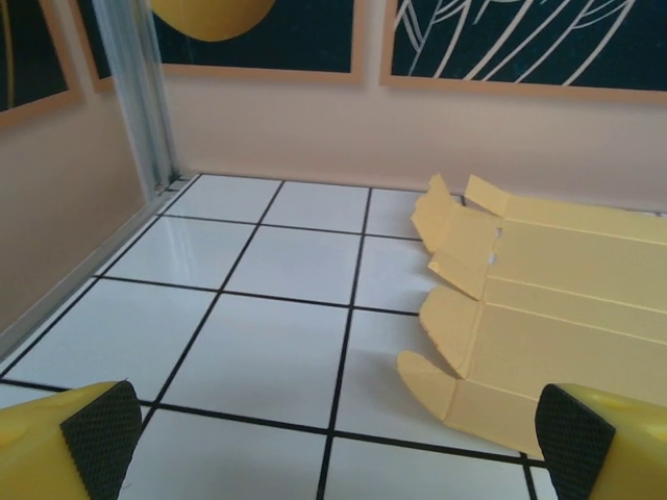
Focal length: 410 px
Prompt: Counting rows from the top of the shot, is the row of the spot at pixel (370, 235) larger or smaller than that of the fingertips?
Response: smaller

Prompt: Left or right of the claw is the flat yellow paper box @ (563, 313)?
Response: right

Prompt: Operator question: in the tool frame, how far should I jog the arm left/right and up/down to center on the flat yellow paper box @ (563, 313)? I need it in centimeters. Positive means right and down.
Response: [16.5, 9.9]

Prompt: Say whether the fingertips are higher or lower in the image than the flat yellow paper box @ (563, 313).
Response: lower

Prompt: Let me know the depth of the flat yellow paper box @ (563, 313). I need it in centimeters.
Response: 29.7

